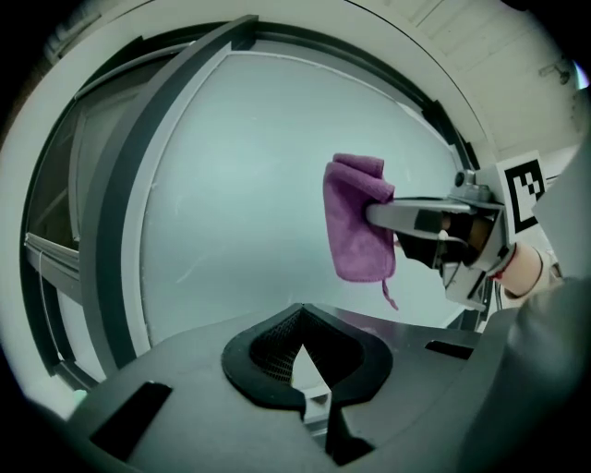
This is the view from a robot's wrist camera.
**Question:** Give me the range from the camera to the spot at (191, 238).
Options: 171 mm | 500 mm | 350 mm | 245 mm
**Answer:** 245 mm

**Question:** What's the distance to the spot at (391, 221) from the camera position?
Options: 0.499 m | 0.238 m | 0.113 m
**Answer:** 0.113 m

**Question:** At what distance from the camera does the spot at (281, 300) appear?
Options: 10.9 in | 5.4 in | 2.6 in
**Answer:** 10.9 in

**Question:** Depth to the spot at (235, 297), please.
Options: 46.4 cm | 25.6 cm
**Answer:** 25.6 cm

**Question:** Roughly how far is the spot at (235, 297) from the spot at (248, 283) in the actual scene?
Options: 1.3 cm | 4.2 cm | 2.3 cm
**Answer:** 4.2 cm

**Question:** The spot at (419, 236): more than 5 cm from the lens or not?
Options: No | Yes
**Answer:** Yes

